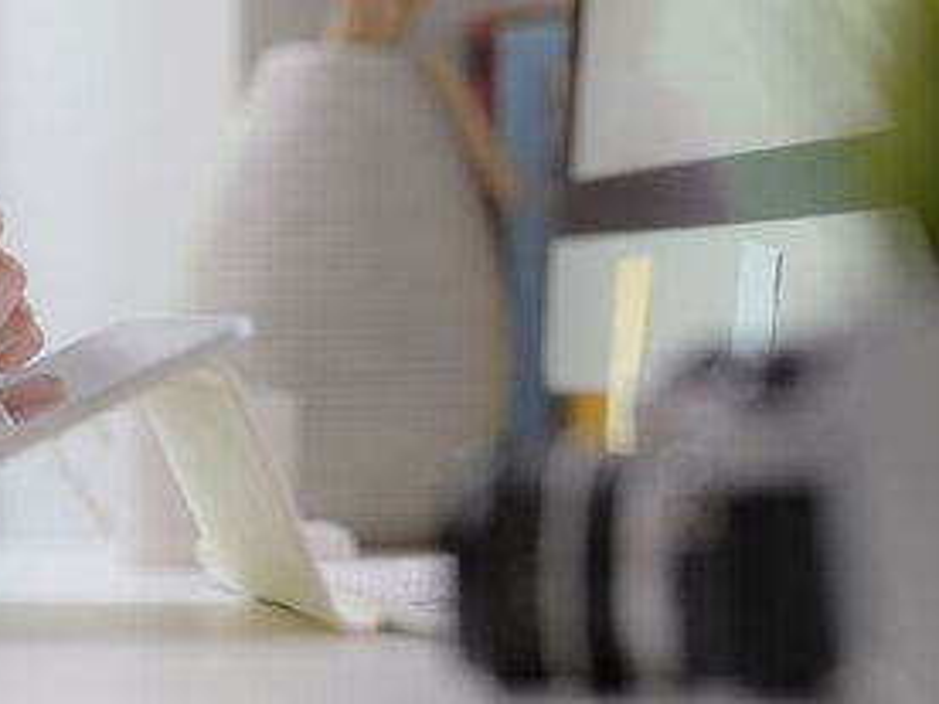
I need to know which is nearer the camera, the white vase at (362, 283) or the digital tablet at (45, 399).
digital tablet

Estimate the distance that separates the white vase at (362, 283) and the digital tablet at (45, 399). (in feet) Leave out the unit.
2.4

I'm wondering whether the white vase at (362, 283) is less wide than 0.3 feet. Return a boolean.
False

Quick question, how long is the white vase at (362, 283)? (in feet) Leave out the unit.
0.9

